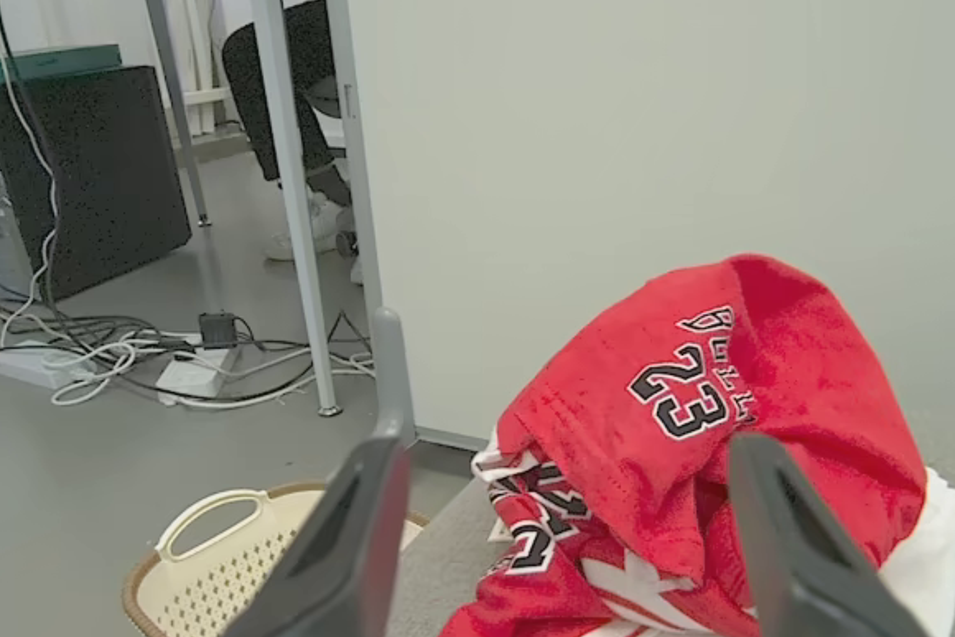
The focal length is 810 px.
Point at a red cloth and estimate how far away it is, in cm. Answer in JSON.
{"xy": [723, 354], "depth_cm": 31.1}
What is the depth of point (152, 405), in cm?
142.4
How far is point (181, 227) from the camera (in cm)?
225.4
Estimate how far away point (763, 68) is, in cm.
74.7
